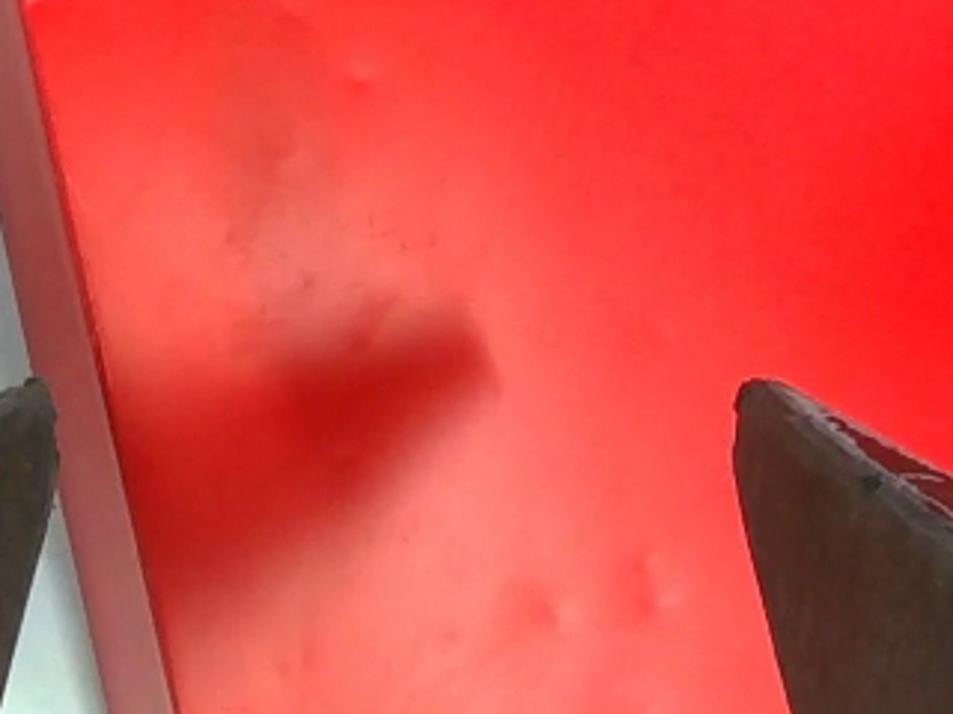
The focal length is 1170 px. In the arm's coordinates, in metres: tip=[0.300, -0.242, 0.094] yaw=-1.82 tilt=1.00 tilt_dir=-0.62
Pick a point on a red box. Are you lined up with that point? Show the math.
Red box: pixel (495, 66)
Where the gripper would land, going straight down: (328, 403)
Error right in the image ≈ 0.027 m
Error up in the image ≈ 0.050 m
Image right, in the arm's axes = (cos(yaw), sin(yaw)) = (cos(-1.82), sin(-1.82)) = (-0.247, -0.969)
Image up, in the arm's axes = (-sin(yaw), cos(yaw)) = (0.969, -0.247)
Move = error right · image right + error up · image up = 0.027 · (-0.247, -0.969) + 0.050 · (0.969, -0.247) = (0.042, -0.039) m
New position = tip + move = (0.300, -0.242) + (0.042, -0.039) = (0.342, -0.281) m
Length of the move = √(0.042² + (-0.039)²) = 0.057 m
Lined up (within 0.02 m)? 0.057 ≥ 0.02, so no
